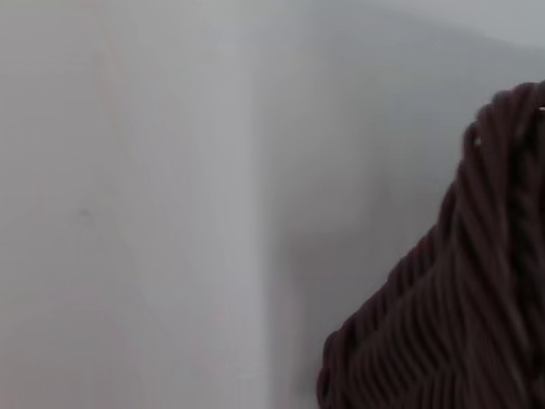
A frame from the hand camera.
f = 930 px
estimated depth of the point at (218, 394) - 246 mm
the point at (464, 114) depth estimate - 324 mm
nearer of the point at (65, 320) and the point at (265, 132) - The point at (65, 320)
camera depth of the point at (17, 94) - 245 mm
the point at (199, 248) camera distance - 256 mm
the point at (208, 170) distance from the point at (199, 248) - 24 mm
estimated depth of the point at (208, 170) - 266 mm
